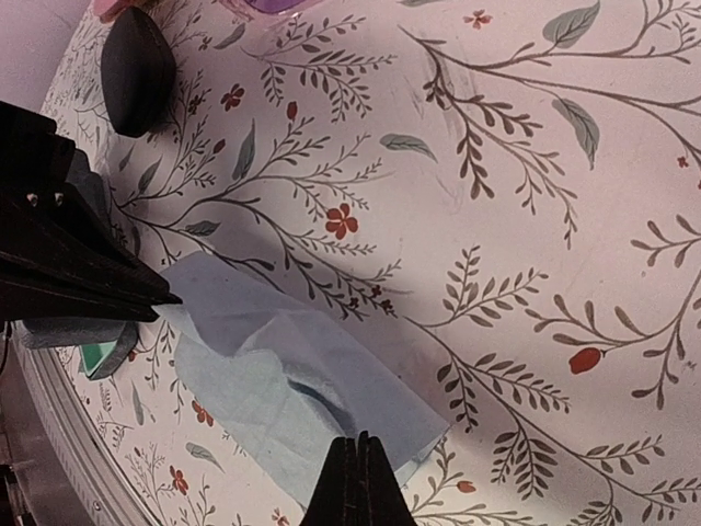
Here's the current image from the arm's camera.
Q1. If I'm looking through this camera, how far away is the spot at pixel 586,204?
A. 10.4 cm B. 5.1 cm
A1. A

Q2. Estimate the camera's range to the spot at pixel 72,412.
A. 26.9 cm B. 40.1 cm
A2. A

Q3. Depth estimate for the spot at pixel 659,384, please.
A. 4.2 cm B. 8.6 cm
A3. B

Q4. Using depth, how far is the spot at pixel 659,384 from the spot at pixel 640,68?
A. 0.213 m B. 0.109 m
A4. B

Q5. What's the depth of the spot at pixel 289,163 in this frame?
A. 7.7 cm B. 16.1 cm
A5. B

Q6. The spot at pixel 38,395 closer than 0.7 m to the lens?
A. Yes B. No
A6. A

